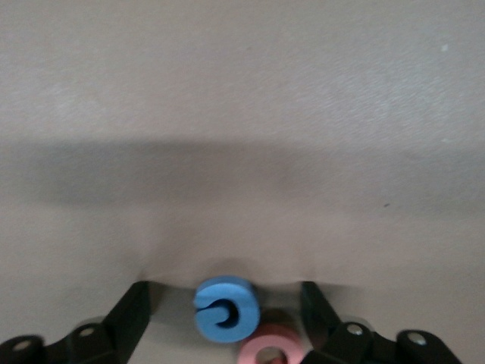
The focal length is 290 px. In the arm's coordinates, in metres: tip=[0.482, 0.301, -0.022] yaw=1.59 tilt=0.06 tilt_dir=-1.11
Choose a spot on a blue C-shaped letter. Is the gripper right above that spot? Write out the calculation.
Blue C-shaped letter: pixel (226, 305)
Spot straight below the gripper: (224, 290)
Offset right in the picture ≈ 0.003 m
Offset up in the picture ≈ 0.003 m
Picture right, in the arm's axes = (cos(yaw), sin(yaw)) = (cos(1.59), sin(1.59)) = (-0.019, 1.000)
Picture up, in the arm's axes = (-sin(yaw), cos(yaw)) = (-1.000, -0.019)
Move = offset right · picture right + offset up · picture up = 0.003 · (-0.019, 1.000) + 0.003 · (-1.000, -0.019) = (-0.003, 0.003) m
Target = tip + move = (0.482, 0.301) + (-0.003, 0.003) = (0.479, 0.304) m
Distance to move = √((-0.003)² + 0.003²) = 0.004 m
Lined up (within 0.02 m)? 0.004 < 0.02, so yes
